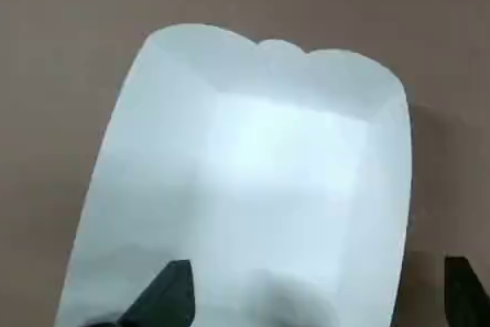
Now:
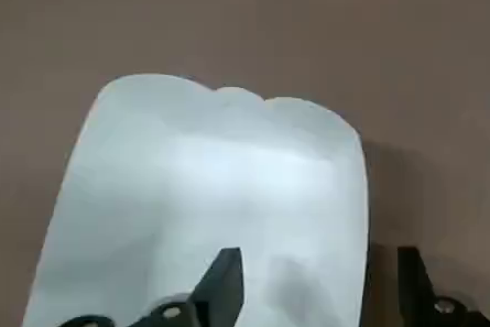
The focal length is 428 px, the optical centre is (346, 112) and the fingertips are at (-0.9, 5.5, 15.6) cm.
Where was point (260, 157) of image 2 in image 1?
[298, 120]
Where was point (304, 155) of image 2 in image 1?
[346, 117]
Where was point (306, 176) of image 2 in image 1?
[346, 144]
